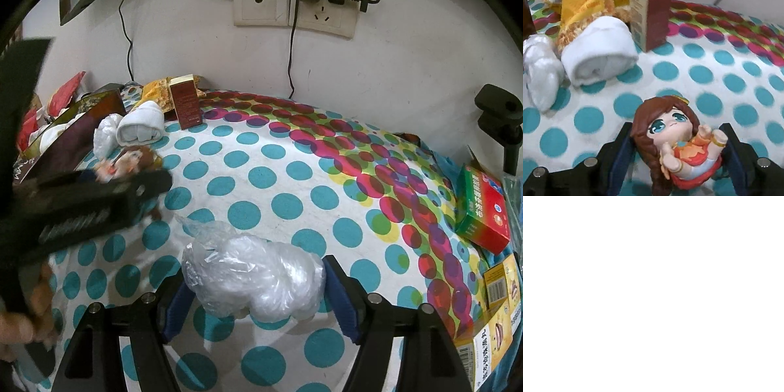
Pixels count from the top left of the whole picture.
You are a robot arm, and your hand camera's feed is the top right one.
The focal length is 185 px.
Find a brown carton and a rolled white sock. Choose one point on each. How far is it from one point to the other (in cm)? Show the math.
Brown carton: pixel (653, 16), depth ≈ 15.8 cm
Rolled white sock: pixel (599, 49), depth ≈ 12.6 cm
Offset in the image plane ≈ 4.9 cm
Depth offset = 15.8 − 12.6 = 3.2 cm
Total distance = √(offset in the image plane² + depth offset²) = √(4.9² + 3.2²) = 5.9 cm
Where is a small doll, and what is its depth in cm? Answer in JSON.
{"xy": [677, 139], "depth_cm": 9.1}
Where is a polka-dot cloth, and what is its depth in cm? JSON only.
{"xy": [710, 73], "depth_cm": 18.3}
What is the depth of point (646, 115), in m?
0.101
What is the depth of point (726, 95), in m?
0.167
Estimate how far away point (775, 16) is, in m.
0.291
